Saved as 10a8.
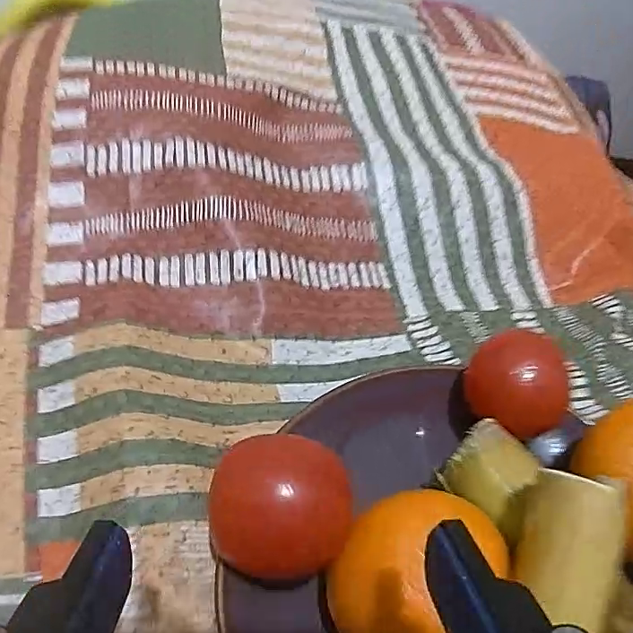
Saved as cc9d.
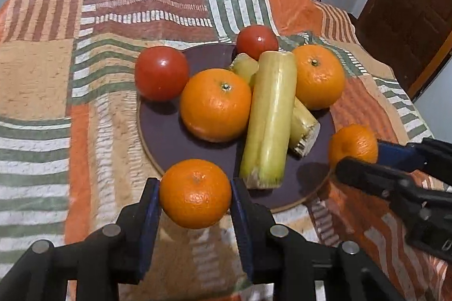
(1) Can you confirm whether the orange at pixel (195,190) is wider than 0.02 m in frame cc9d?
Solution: yes
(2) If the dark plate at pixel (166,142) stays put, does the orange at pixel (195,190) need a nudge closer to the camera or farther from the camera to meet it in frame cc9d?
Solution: farther
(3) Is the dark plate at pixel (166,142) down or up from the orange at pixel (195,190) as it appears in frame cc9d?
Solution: up
